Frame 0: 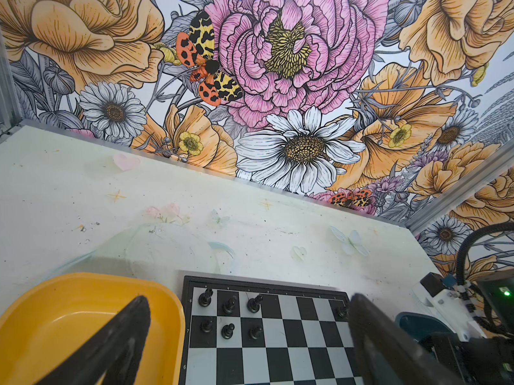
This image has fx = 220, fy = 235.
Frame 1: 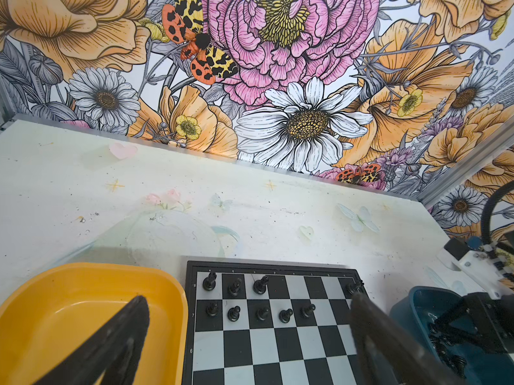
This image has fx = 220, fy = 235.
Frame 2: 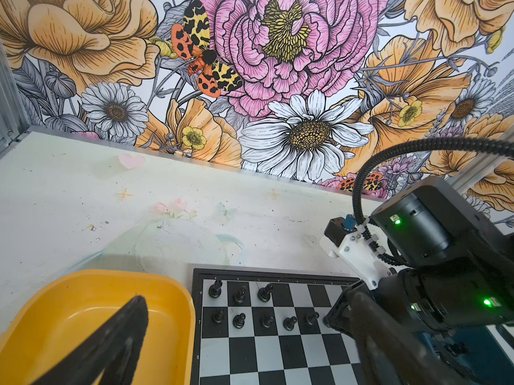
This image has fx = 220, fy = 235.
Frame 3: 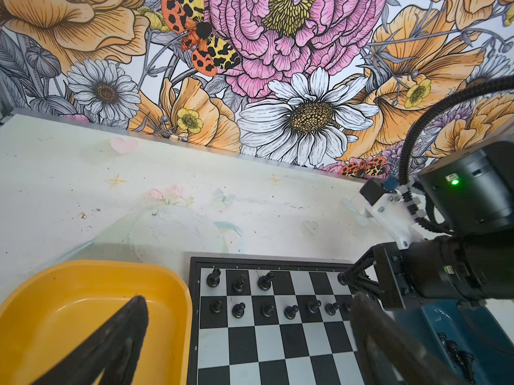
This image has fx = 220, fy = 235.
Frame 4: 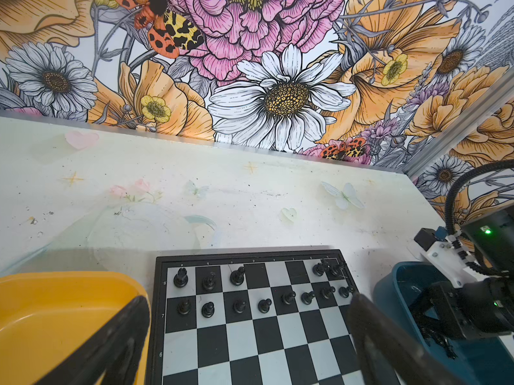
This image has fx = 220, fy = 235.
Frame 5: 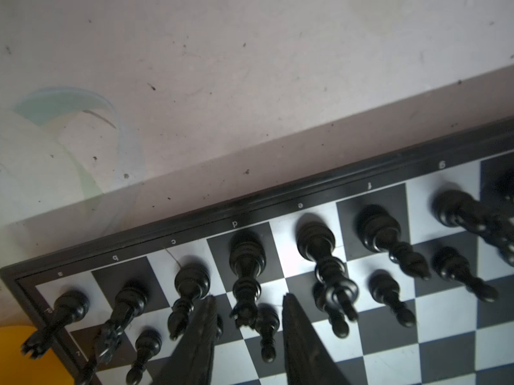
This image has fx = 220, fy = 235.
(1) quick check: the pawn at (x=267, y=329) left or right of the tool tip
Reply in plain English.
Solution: right
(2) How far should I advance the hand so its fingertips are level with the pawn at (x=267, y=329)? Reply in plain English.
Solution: That'd be 0.014 meters.
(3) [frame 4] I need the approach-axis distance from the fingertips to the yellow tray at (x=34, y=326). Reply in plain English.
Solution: Looks like 0.082 meters.
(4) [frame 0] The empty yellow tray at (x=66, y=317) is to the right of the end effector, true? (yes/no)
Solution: No.
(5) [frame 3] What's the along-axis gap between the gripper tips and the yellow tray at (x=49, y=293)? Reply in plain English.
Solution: Looks like 0.096 meters.
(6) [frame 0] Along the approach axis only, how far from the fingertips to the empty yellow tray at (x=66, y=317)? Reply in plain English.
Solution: 0.103 meters along the approach axis.
